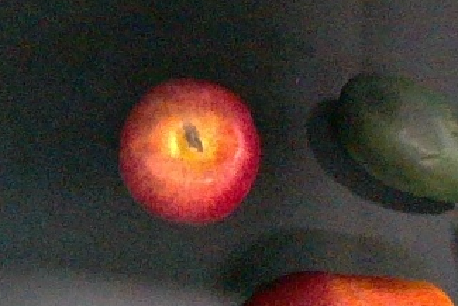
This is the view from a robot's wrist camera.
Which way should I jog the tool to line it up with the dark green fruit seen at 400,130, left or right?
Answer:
Right
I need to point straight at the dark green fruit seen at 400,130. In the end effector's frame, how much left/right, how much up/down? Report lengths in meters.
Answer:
0.106 meters to the right and 0.088 meters down
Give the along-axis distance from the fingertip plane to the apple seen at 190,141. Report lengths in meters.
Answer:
0.135 meters
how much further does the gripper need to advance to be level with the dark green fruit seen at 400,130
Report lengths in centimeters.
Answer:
15.9 centimeters
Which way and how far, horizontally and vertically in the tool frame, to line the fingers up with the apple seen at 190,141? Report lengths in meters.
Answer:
0.001 meters to the left and 0.079 meters down
